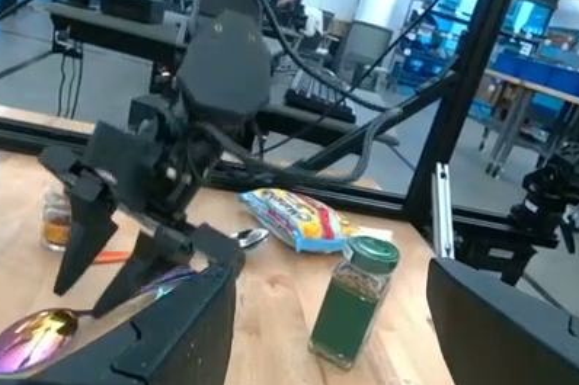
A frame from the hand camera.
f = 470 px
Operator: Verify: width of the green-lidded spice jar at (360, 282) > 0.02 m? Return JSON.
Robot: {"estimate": true}
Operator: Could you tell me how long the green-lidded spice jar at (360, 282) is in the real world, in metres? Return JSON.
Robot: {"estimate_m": 0.110}
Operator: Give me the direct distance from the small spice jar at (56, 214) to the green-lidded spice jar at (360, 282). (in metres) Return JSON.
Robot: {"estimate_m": 0.281}
